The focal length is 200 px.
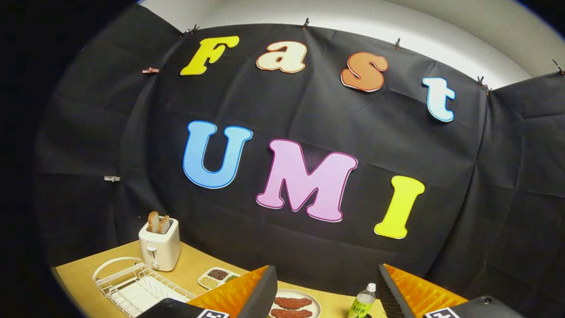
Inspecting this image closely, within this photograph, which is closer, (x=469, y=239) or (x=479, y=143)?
(x=469, y=239)

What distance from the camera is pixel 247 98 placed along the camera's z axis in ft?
2.802

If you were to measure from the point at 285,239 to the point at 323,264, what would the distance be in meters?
0.211

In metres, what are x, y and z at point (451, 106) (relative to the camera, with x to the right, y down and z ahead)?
(0.759, -0.329, 0.690)

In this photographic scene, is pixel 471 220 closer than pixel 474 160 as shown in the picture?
Yes

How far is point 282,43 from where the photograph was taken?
86.0 cm

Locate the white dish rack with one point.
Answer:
(129,287)

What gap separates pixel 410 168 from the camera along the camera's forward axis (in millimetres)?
725

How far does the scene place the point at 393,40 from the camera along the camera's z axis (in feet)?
2.566

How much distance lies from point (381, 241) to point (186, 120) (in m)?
1.087

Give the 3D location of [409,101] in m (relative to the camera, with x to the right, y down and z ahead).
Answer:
(0.530, -0.312, 0.741)

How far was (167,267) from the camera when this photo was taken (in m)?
0.554

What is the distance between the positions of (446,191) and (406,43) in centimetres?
90.3

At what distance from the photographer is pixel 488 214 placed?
51.0cm

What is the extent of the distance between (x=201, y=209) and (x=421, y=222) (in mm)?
983

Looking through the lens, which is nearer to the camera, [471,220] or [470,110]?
[471,220]

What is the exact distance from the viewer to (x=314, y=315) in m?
0.454

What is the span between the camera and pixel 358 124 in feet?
2.548
